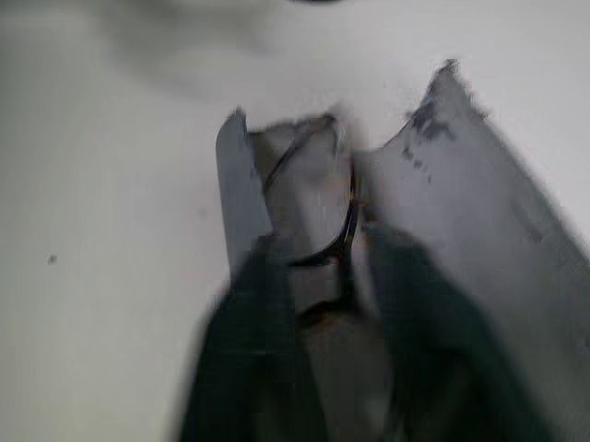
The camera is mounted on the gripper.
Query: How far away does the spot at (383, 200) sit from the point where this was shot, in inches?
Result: Roughly 6.3 in.
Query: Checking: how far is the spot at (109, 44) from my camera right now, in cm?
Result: Roughly 23.8 cm.
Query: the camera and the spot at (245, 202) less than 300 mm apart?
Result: Yes.
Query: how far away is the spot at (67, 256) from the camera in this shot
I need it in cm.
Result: Roughly 14.9 cm.
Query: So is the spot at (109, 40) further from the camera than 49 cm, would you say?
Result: No.
